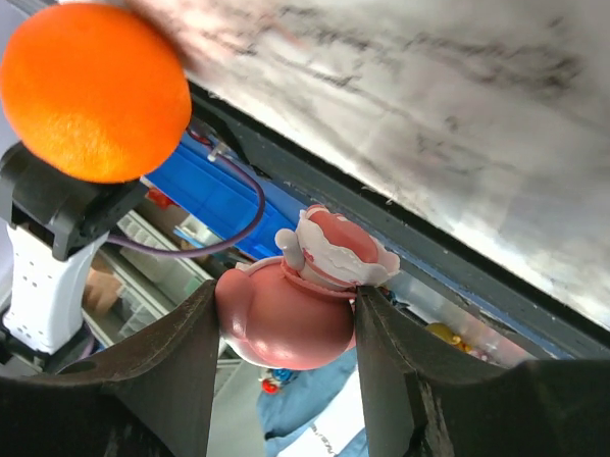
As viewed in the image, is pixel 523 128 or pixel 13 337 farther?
pixel 13 337

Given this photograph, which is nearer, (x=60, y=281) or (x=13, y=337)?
(x=60, y=281)

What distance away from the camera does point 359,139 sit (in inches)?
5.41

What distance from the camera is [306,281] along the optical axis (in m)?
0.13

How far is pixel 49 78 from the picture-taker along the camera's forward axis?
5.91 inches

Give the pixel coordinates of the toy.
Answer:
(329, 252)

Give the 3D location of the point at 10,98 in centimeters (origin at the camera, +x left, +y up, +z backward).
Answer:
(11.5, 5.1, -15.5)

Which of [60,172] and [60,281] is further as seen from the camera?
[60,281]

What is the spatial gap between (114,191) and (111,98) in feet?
0.58

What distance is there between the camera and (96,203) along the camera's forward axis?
0.30m

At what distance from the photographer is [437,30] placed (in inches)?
2.63

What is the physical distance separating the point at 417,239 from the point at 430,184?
0.10 metres

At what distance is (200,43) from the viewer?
156 millimetres

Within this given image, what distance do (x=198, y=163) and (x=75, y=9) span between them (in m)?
0.47

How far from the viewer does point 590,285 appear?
0.391 feet

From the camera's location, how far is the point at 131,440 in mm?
64

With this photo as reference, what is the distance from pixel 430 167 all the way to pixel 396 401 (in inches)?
2.78

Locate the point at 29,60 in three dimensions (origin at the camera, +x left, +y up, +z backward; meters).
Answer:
(0.104, 0.063, -0.150)
